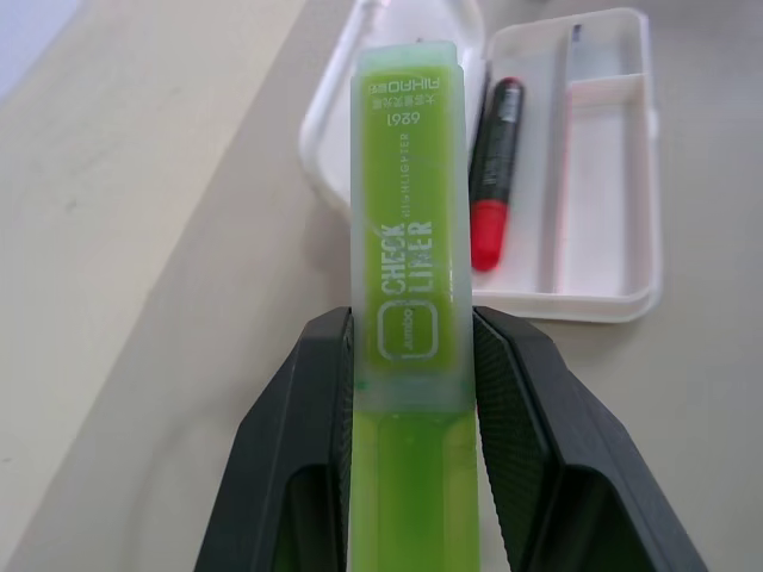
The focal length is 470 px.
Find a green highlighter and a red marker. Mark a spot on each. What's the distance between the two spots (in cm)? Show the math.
Green highlighter: pixel (414, 517), depth ≈ 8.9 cm
Red marker: pixel (494, 161), depth ≈ 25.9 cm
Gap across the image ≈ 12.8 cm
Depth gap = 25.9 − 8.9 = 17.0 cm
Distance = √(gap across the image² + depth gap²) = √(12.8² + 17.0²) = 21.3 cm
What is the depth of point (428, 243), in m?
0.09
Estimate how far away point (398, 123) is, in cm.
10.0
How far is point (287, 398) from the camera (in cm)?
6.7
